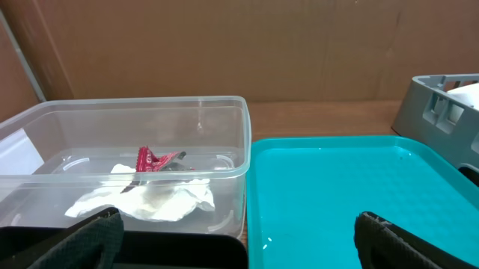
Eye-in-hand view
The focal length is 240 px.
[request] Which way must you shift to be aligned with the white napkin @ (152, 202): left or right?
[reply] The white napkin @ (152, 202)? left.
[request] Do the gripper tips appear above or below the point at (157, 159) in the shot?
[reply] The gripper tips appear below the point at (157, 159) in the shot.
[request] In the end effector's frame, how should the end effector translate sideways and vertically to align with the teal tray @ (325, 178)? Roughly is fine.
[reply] The alignment correction needed for the teal tray @ (325, 178) in the gripper's own frame is 12 cm to the right and 14 cm down.
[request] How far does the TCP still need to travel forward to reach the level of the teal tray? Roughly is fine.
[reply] About 22 cm along the axis.
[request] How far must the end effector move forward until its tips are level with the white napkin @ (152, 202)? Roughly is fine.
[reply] The white napkin @ (152, 202) is 14 cm ahead.
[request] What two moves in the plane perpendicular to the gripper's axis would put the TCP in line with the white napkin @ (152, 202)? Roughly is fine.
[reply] It's 10 cm to the left and 12 cm down in the gripper's frame.
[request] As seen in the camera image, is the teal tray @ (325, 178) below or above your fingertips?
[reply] The teal tray @ (325, 178) appears above the fingertips in the camera image.
